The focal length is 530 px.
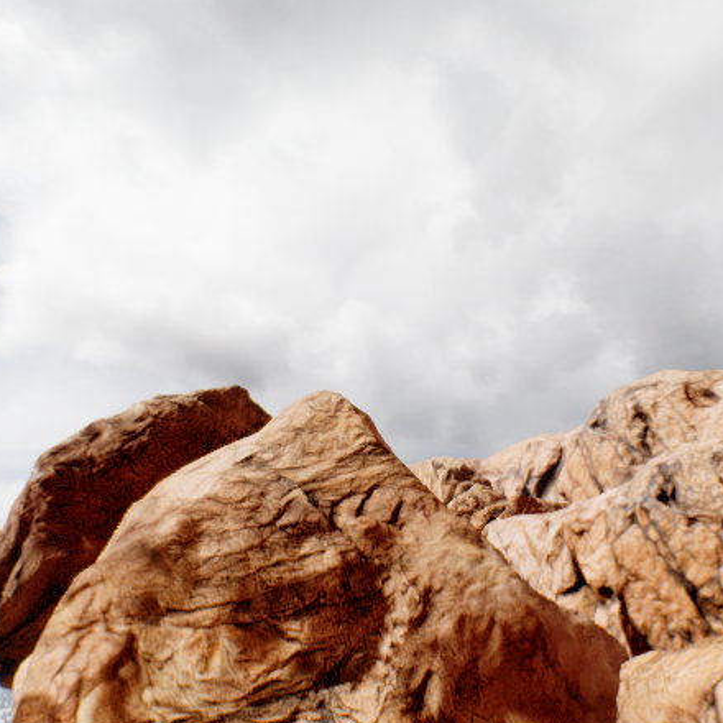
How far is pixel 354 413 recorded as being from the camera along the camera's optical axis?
37.8 m

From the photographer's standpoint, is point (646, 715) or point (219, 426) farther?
point (219, 426)

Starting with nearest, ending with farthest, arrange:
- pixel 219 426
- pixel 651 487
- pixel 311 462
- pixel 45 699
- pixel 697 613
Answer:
pixel 45 699 → pixel 311 462 → pixel 697 613 → pixel 651 487 → pixel 219 426

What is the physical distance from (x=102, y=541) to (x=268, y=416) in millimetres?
21579

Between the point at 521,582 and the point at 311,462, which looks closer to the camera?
the point at 521,582

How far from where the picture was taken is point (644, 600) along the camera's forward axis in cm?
4069

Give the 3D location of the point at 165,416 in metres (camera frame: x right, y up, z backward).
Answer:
(-18.91, -5.44, -52.00)

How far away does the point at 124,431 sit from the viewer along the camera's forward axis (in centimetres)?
5002

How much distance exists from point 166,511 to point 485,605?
17.0 meters

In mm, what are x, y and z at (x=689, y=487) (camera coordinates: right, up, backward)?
(25972, -10070, -41026)

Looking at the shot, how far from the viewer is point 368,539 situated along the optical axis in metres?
27.7

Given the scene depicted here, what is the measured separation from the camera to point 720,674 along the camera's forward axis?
1351cm

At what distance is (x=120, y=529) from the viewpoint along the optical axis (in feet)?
105

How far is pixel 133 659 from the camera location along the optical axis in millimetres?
23219

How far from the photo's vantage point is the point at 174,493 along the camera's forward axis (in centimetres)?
2995

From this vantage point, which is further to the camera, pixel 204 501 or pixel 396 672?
pixel 204 501

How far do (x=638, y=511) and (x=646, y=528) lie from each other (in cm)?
132

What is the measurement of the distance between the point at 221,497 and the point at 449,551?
12.2m

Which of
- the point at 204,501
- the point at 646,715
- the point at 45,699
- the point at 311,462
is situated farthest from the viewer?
the point at 311,462

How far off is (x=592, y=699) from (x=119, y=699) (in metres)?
19.9

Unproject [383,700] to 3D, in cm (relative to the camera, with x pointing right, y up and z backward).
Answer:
(95, -1389, -2207)

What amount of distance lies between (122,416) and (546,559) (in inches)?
1735

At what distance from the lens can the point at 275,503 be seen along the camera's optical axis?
28404 millimetres
